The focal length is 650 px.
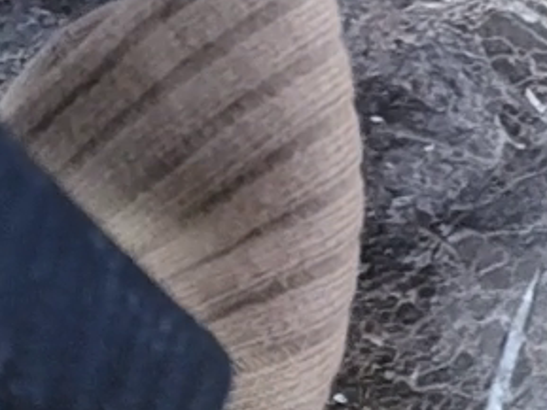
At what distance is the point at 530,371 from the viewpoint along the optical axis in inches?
4.99

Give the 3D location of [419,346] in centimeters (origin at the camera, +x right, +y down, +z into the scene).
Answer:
(2.8, 2.8, 12.3)

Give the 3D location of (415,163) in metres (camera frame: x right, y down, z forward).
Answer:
(0.027, -0.008, 0.121)

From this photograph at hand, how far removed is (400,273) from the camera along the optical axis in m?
0.12

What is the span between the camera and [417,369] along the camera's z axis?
0.12 meters

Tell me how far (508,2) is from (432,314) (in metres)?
0.06

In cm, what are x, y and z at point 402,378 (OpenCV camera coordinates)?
(2.5, 3.4, 12.3)

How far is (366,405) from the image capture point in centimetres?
12.2

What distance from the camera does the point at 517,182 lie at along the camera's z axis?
0.408 ft

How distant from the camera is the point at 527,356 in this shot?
0.13 metres

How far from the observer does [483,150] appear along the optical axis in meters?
0.12

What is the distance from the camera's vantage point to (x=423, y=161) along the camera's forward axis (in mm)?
121

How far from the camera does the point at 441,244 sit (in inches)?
4.82
